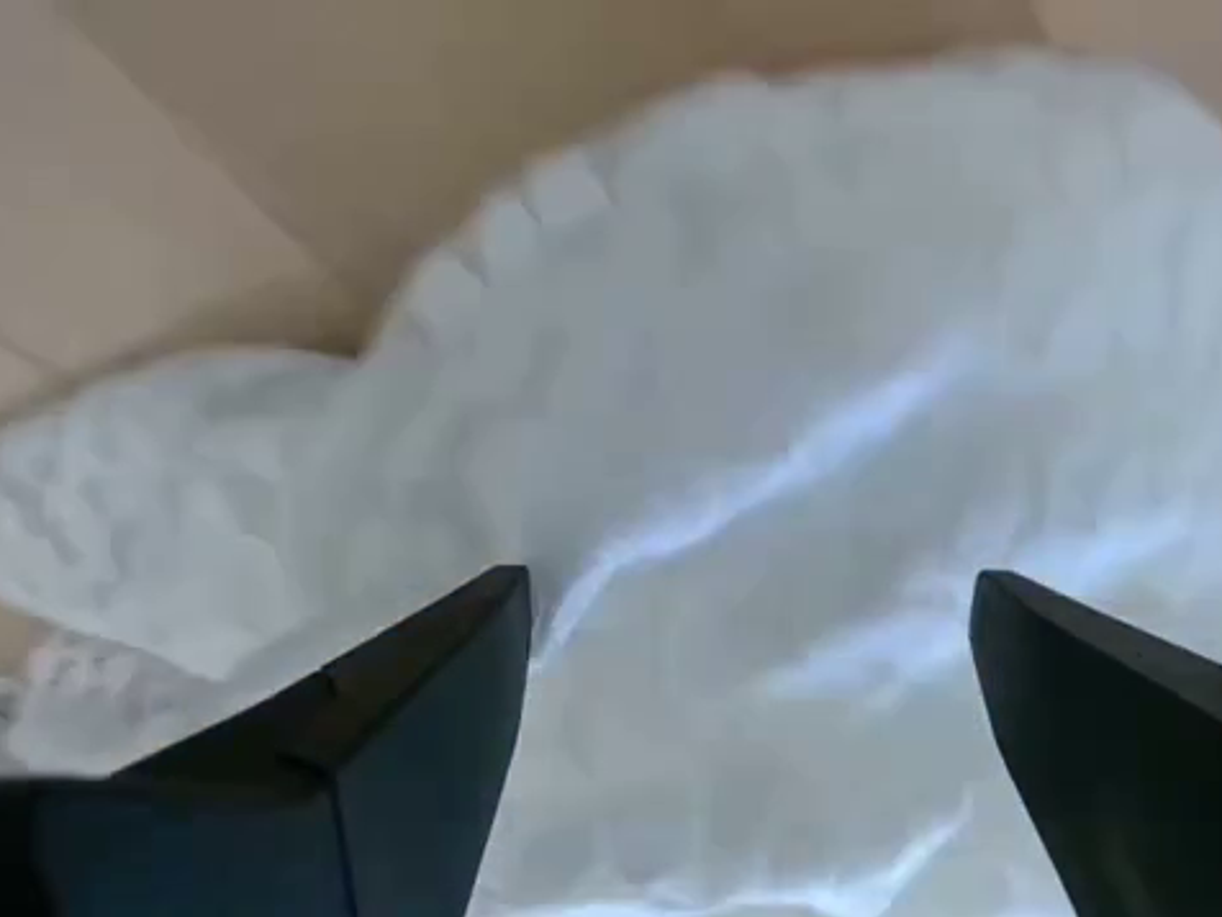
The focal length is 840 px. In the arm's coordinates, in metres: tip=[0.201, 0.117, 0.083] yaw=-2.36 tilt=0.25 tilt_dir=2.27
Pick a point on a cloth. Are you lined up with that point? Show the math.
Cloth: at (840, 386)
Spot straight below the gripper: (747, 375)
Offset right in the picture ≈ 0.018 m
Offset up in the picture ≈ -0.002 m
Picture right, in the arm's axes = (cos(yaw), sin(yaw)) = (cos(-2.36), sin(-2.36)) = (-0.710, -0.704)
Picture up, in the arm's axes = (-sin(yaw), cos(yaw)) = (0.704, -0.710)
Move = offset right × picture right + offset up × picture up = 0.018 × (-0.710, -0.704) + (-0.002) × (0.704, -0.710) = (-0.014, -0.011) m
Goal = tip + move = (0.201, 0.117) + (-0.014, -0.011) = (0.187, 0.106) m
Length of the move = √((-0.014)² + (-0.011)²) = 0.018 m
Lined up (within 0.02 m)? 0.018 < 0.02, so yes
